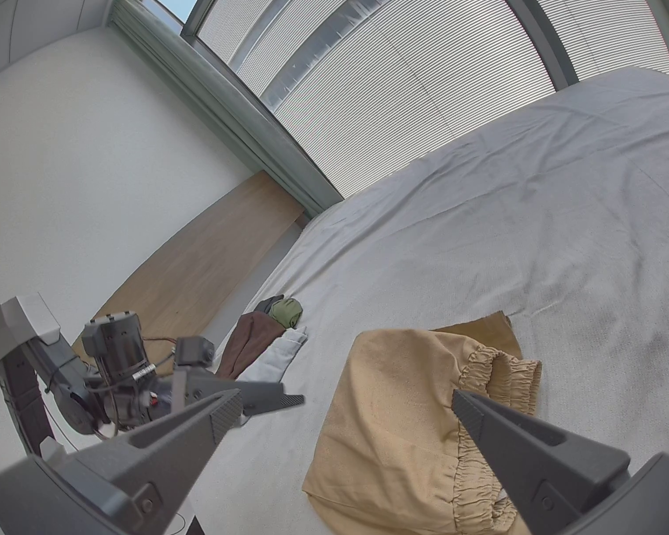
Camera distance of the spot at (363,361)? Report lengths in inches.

10.9

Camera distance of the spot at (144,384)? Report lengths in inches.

6.7

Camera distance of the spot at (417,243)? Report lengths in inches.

18.3

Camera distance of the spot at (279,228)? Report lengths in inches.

52.7

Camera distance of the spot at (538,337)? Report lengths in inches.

6.9

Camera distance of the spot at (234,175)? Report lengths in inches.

52.1

